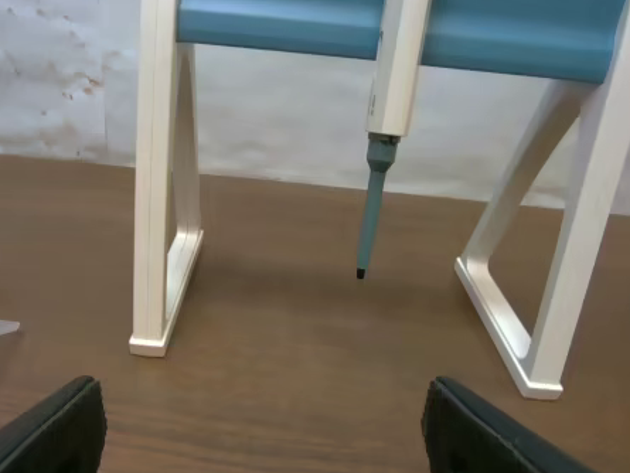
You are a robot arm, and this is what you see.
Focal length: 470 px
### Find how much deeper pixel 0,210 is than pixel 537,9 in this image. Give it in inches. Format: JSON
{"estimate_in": 6.5}

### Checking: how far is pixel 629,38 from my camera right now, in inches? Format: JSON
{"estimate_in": 10.7}

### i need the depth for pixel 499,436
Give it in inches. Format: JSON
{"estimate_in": 3.0}

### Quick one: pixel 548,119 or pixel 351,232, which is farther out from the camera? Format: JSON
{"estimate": "pixel 351,232"}

